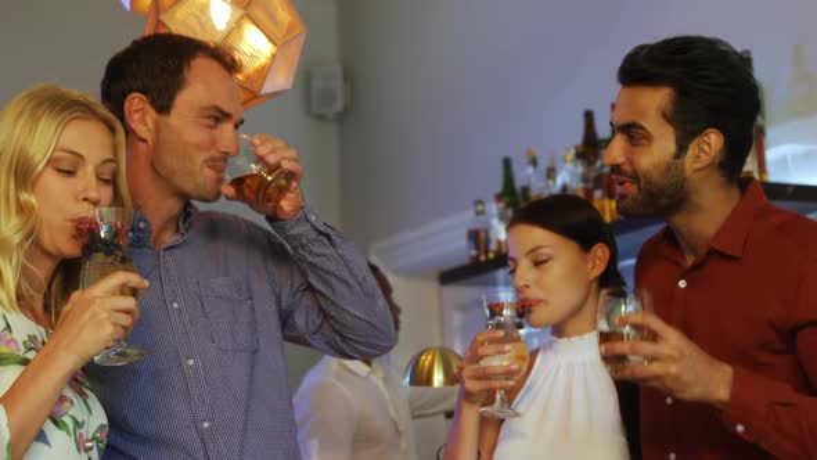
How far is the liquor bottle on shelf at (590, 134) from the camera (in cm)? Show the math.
Edge pixels: (590, 109), (590, 167)
Actual size: about 19.2 cm
Apparent size = 167 - 109 = 58 px
Focal length: about 1010 px
Distance from the camera = focal length * actual size / apparent size = 1010 * 19.2 / 58 = 334.3 cm
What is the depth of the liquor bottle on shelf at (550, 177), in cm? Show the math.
Edge pixels: (551, 156), (551, 194)
Actual size: about 13.1 cm
Apparent size = 194 - 156 = 38 px
Distance from the camera = focal length * actual size / apparent size = 1010 * 13.1 / 38 = 348.2 cm
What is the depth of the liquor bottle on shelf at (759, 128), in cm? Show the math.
Edge pixels: (750, 51), (754, 177)
Actual size: about 34.1 cm
Apparent size = sqrt((754 - 750)^2 + (177 - 51)^2) = 126 px
Distance from the camera = focal length * actual size / apparent size = 1010 * 34.1 / 126 = 273.3 cm
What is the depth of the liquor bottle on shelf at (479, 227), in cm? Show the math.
Edge pixels: (478, 199), (478, 262)
Actual size: about 23.4 cm
Apparent size = 262 - 199 = 63 px
Distance from the camera = focal length * actual size / apparent size = 1010 * 23.4 / 63 = 375.1 cm
